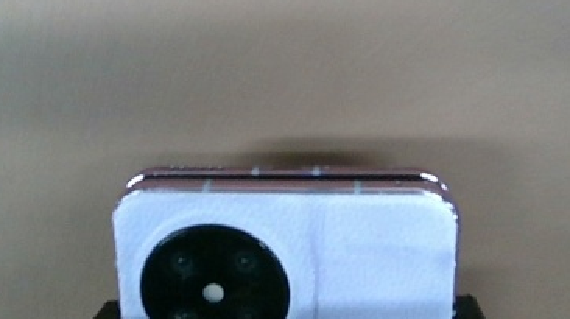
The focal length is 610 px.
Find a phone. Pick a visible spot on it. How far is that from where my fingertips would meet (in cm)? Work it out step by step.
Where the fingertips would meet: pixel (291, 315), depth: about 16.4 cm
Phone: pixel (287, 294), depth: about 12.6 cm
Forward = object depth - fingertip depth = 12.6 - 16.4 = -3.8 cm
Right of the fingertips: about 0.2 cm
Down from the fingertips: about -1.8 cm
Straight-line distance = sqrt(forward^2 + right^2 + down^2) = sqrt((-3.8)^2 + 0.2^2 + (-1.8)^2) = 4.2 cm
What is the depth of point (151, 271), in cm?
12.5
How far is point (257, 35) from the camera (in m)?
0.168
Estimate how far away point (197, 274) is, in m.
0.125
